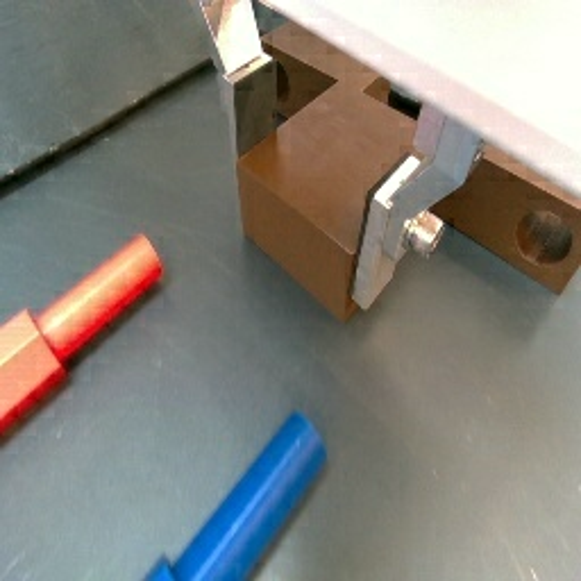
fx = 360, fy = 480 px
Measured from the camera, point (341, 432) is 12.0 centimeters away.
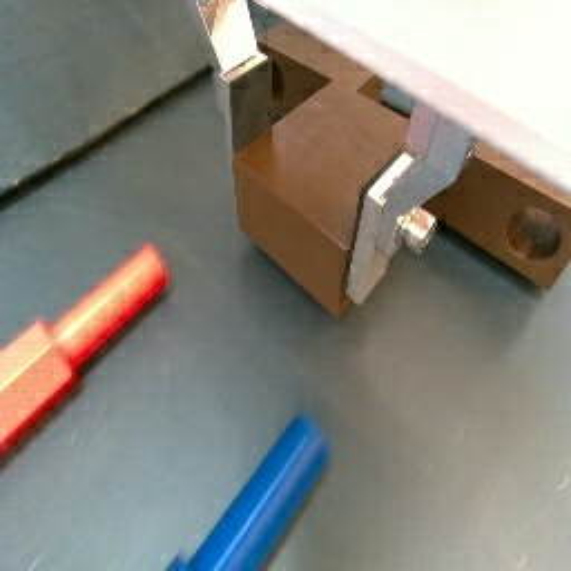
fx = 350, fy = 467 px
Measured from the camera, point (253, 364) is 13.9 centimeters away.
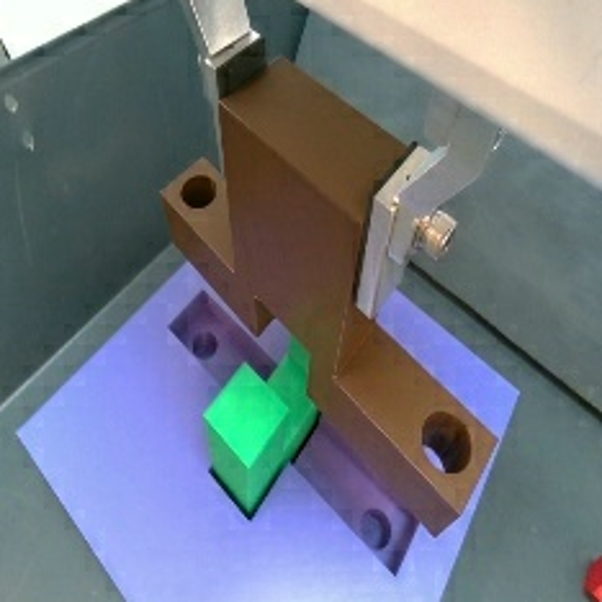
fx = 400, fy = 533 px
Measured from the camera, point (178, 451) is 23.5 centimeters away.
